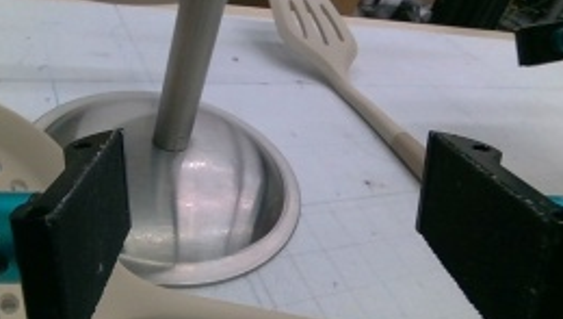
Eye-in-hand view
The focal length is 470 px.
real distance the surface at <50, 20> to the surface at <553, 85>: 20.8 in
farther from camera (the surface at <50, 20> vs the surface at <553, 85>): the surface at <553, 85>
depth of the surface at <146, 35>: 14.3 in
